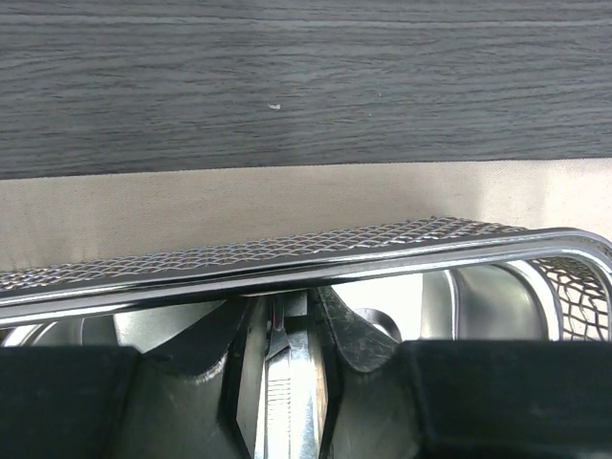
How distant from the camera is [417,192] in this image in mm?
168

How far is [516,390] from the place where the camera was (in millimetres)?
32

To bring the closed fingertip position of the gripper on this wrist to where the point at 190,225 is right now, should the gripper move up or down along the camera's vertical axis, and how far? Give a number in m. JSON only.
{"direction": "up", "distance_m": 0.020}

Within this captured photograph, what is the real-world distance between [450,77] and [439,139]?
2.4cm

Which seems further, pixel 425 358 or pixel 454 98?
pixel 454 98

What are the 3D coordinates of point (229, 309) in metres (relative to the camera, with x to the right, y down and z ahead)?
(-0.019, 0.020, 0.104)

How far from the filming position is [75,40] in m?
0.134

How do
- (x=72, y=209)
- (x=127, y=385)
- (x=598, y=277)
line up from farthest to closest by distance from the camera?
(x=72, y=209) → (x=598, y=277) → (x=127, y=385)

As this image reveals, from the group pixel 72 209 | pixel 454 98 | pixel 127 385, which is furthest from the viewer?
pixel 454 98

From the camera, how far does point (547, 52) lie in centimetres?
17.3

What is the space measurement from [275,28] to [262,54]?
0.035 ft

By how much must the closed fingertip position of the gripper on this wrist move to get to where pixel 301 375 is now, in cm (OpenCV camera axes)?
(0.6, 3.7, 0.9)

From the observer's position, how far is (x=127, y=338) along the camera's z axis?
0.146 metres

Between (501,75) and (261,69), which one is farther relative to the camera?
(501,75)

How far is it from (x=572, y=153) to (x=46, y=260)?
21.5cm

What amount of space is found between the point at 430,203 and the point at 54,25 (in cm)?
15.0

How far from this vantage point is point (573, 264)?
11.3 centimetres

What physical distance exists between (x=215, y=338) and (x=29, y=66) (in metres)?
0.115

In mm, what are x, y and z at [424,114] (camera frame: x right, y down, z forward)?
(46, -45, 165)

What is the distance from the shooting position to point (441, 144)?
0.168 metres

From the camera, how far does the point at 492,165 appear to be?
6.82 inches

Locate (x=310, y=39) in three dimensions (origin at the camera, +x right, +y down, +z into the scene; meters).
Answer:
(0.001, -0.069, 0.151)

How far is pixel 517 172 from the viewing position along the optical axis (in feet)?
0.578

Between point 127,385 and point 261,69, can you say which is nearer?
point 127,385

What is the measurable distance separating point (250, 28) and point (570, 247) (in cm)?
12.2

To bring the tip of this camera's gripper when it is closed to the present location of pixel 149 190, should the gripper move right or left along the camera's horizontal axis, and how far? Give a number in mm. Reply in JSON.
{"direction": "left", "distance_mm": 48}

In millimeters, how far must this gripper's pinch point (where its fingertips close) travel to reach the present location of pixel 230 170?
45
